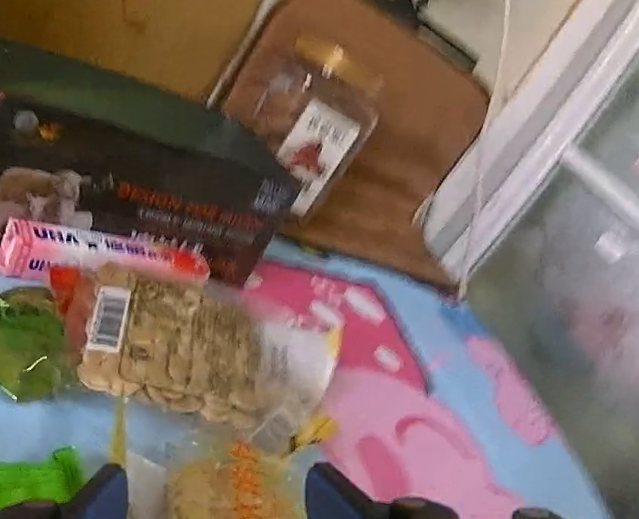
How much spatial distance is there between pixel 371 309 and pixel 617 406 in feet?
1.193

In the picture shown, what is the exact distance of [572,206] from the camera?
0.694 metres

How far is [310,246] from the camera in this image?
0.512 metres

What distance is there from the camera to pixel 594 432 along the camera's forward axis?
608mm

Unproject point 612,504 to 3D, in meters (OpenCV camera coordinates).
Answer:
(0.365, 0.271, 0.563)

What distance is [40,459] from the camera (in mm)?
177

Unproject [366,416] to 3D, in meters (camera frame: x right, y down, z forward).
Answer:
(0.030, 0.095, 0.335)

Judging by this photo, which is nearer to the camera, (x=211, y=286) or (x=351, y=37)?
(x=211, y=286)

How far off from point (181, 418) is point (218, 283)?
138mm

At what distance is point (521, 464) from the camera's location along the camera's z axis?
0.429 meters

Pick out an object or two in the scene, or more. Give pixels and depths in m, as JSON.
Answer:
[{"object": "dark box", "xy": [106, 182], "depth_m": 0.273}]

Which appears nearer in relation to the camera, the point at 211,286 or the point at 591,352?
the point at 211,286

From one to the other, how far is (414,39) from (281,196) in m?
0.352

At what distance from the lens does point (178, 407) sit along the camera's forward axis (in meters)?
0.222

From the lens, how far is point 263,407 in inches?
9.64

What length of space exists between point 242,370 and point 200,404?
29mm

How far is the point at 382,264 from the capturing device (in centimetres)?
58.8

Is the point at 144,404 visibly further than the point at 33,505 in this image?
Yes
